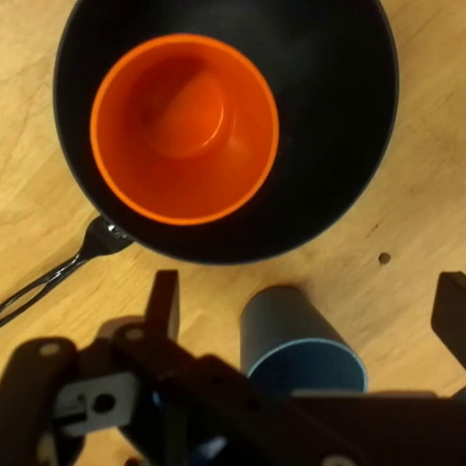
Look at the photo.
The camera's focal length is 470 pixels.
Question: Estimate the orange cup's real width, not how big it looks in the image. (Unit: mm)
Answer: 76 millimetres.

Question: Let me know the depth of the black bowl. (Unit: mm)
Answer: 268 millimetres.

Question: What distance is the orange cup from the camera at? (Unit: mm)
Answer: 277 millimetres.

